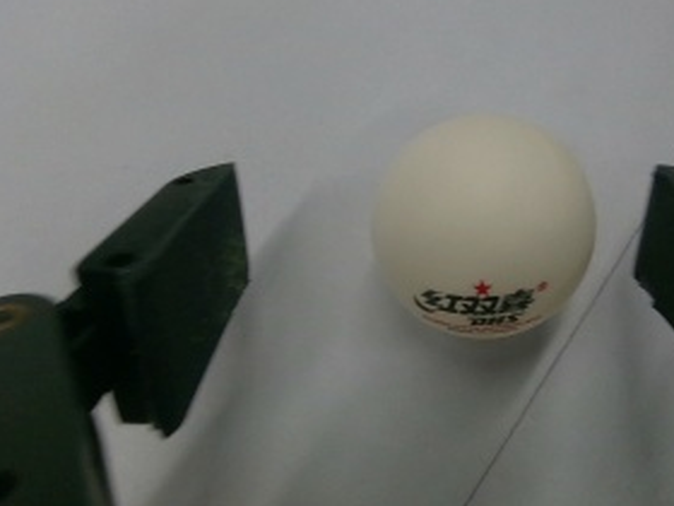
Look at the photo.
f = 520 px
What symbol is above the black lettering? A small red star
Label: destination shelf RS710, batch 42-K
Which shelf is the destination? RS710
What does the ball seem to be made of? It seems to be made of plastic.
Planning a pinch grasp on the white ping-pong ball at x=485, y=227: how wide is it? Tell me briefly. To grasp the white ping-pong ball at x=485, y=227, the gripper must open about 4 centimetres.
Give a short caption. Ball between dark gripper jaws
